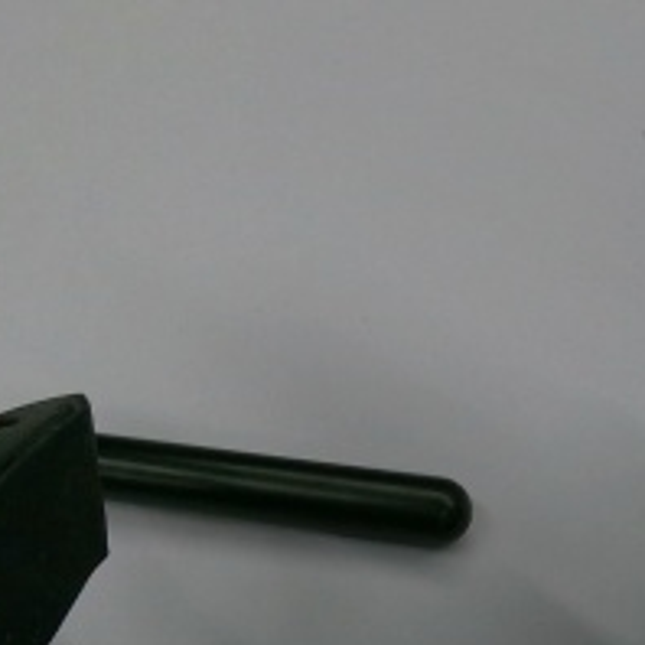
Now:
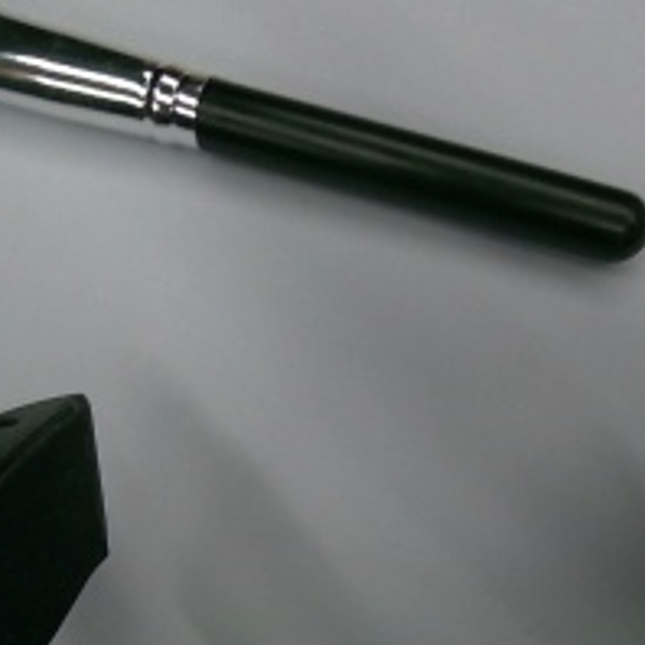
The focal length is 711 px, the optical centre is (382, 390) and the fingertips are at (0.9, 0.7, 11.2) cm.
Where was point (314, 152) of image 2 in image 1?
[156, 481]
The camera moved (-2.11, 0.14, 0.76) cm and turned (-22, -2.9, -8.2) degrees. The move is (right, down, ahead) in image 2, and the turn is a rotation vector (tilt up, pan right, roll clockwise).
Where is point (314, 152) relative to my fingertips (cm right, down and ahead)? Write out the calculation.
In image 1: (156, 481)
Lens distortion: small
Without the rotation = (156, 481) rotated by (22, 2.9, 8.2) degrees = (198, 173)
Disparity in x = 198 - 314 = -116 px
Pixels from centre = 198 - 382 = -184 px
Depth = (focal length · move right - pixels from centre · move ahead) / disparity = (711 · (-2.11) - (-184) · 0.76) / (-116) = (-1500.21 - (-139.84)) / (-116) = -1360.37 / (-116) = 11.7 cm
Right of the camera = (x - centre x) · depth / focal length = (314 - 382) · 11.7 / 711 = -1.1 cm
Down from the camera = (y - centre y) · depth / focal length = (152 - 390) · 11.7 / 711 = -3.9 cm
Offset = (right, down, depth) - fingertips = (-1.1, -3.9, 11.7) - (0.9, 0.7, 11.2) = (-2.0, -4.6, 0.5) cm
Would closing now pinch that exact spot? no
